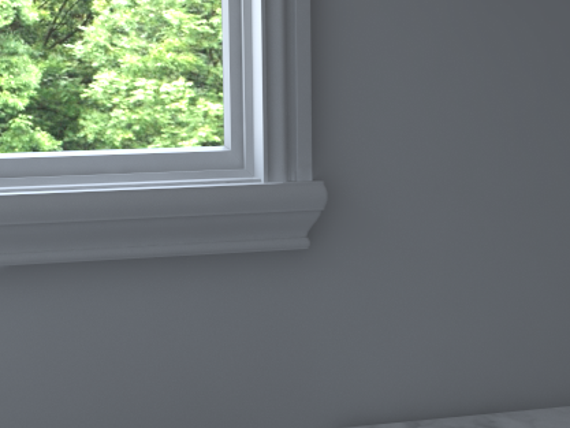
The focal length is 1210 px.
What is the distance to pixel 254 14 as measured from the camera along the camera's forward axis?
170 cm

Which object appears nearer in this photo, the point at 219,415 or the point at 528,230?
the point at 219,415

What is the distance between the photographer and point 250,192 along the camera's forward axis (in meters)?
1.67

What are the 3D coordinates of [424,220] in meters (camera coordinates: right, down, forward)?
(0.21, 0.01, 1.81)

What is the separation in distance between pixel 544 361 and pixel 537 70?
45 centimetres

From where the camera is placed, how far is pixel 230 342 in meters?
1.74

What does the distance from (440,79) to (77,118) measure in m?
12.3

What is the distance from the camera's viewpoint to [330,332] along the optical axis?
1.78 m

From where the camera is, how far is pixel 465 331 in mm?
1851

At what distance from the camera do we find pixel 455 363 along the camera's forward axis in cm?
185

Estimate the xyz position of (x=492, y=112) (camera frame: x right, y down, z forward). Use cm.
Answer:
(31, -15, 183)

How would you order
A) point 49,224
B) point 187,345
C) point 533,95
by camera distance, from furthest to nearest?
point 533,95
point 187,345
point 49,224

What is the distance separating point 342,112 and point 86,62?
1238cm

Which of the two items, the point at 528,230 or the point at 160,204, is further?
the point at 528,230

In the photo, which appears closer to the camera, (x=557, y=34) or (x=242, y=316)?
(x=242, y=316)

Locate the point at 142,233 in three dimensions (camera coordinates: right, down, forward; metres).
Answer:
(-0.19, 0.03, 1.64)

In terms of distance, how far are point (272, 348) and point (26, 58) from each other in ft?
40.9

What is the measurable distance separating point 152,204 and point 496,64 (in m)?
0.57

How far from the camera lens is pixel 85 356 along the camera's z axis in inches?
65.8

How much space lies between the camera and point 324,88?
5.72 feet

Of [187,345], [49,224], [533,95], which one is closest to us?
[49,224]

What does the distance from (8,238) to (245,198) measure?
0.33 m

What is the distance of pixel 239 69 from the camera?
1.74 metres
